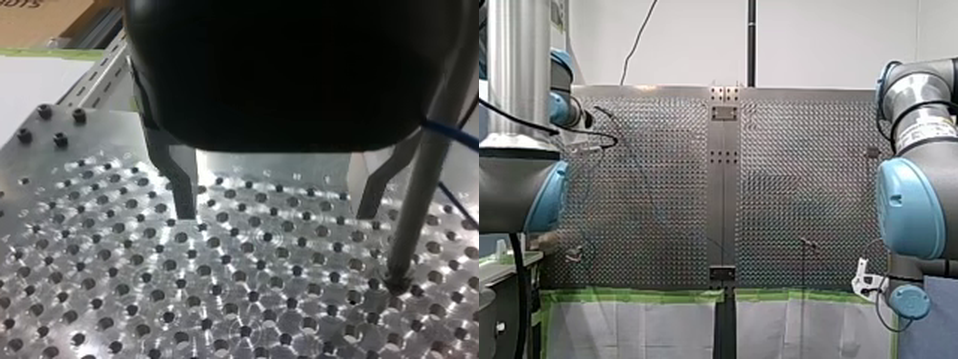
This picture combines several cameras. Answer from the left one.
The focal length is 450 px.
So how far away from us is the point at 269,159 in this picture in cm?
31
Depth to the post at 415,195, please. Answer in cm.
20
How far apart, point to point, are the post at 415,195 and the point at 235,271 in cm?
10
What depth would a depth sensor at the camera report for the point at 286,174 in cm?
30
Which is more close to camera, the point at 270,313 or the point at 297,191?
point at 270,313
